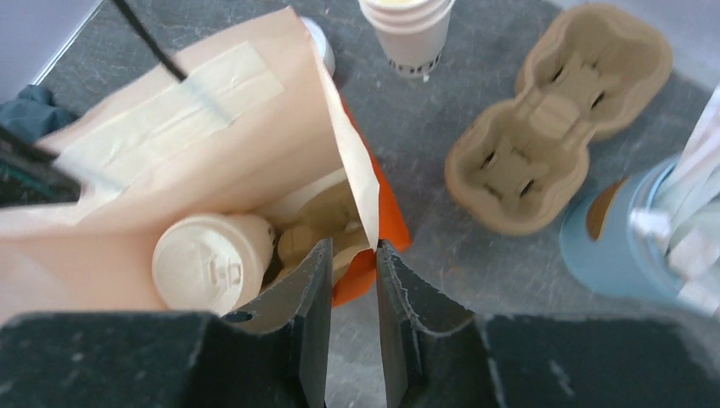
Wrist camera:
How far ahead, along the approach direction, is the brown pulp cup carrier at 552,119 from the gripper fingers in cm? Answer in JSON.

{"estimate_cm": 17.5}

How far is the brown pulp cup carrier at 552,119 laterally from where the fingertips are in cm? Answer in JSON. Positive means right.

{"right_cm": 16.9}

